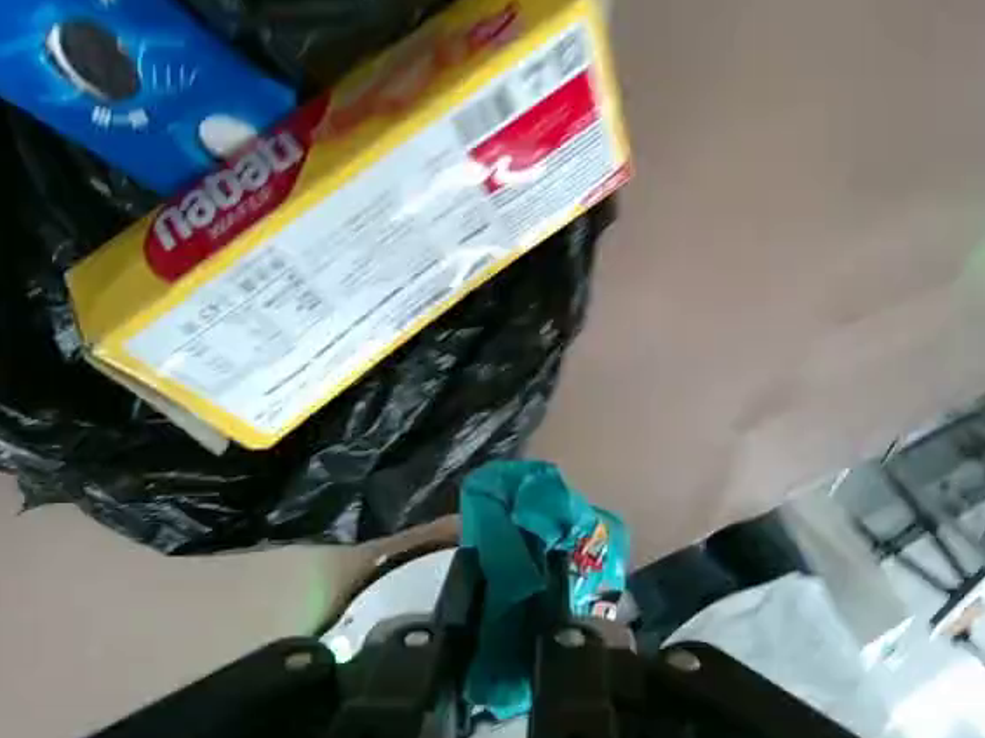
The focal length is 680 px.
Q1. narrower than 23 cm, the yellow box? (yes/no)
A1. Yes.

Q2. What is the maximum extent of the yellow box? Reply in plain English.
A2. About 20.4 cm.

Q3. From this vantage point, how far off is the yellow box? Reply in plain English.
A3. I'd estimate 23.5 cm.

